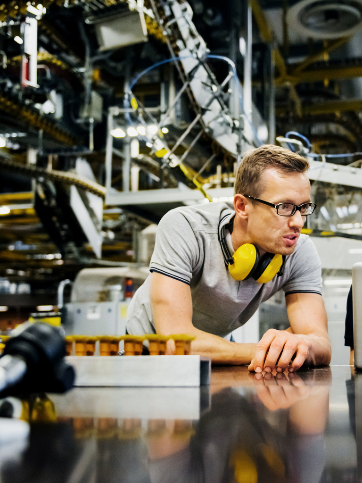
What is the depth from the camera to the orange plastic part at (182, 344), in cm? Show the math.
Opposite edges: (169, 336), (195, 336)
Physical span across the line of sight ~ 3.7 cm
Span in pixels = 195 - 169 = 26 px
Focal length ~ 510 px
Distance from the camera = focal length * physical span / span in pixels = 510 * 3.7 / 26 = 72.6 cm
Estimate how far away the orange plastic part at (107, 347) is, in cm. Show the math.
Opposite edges: (98, 340), (120, 340)
Physical span across the line of sight ~ 3.2 cm
Span in pixels = 120 - 98 = 22 px
Distance from the camera = focal length * physical span / span in pixels = 510 * 3.2 / 22 = 74.2 cm
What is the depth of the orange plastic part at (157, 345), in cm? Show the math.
Opposite edges: (146, 338), (170, 338)
Physical span across the line of sight ~ 3.4 cm
Span in pixels = 170 - 146 = 24 px
Distance from the camera = focal length * physical span / span in pixels = 510 * 3.4 / 24 = 72.2 cm
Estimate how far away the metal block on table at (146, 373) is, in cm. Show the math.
Opposite edges: (74, 370), (210, 370)
Physical span across the line of sight ~ 18.9 cm
Span in pixels = 210 - 74 = 136 px
Distance from the camera = focal length * physical span / span in pixels = 510 * 18.9 / 136 = 70.9 cm
